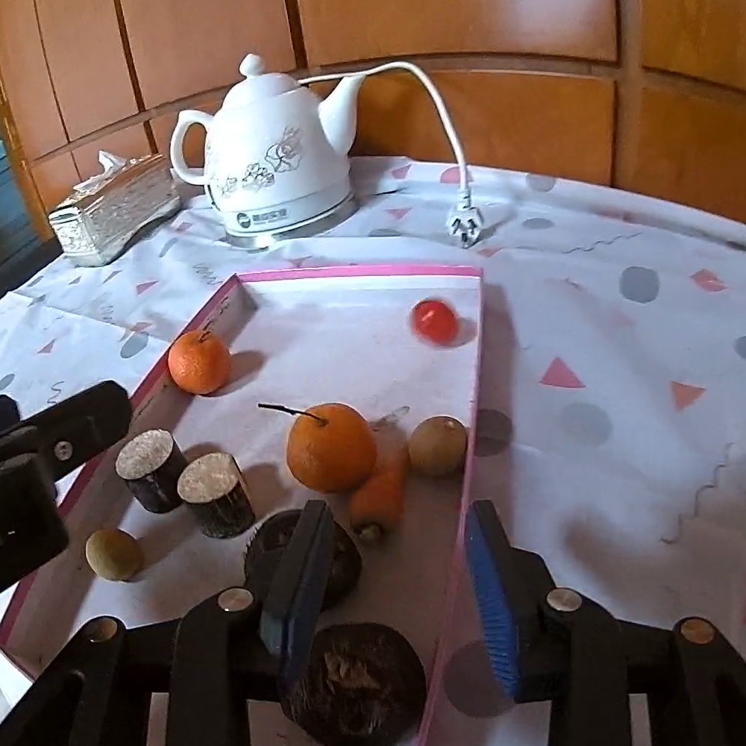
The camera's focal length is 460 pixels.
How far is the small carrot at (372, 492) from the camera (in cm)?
20.1
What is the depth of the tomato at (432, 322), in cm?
27.0
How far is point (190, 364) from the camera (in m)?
0.24
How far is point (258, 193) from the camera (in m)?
0.39
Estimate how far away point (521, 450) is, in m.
0.21
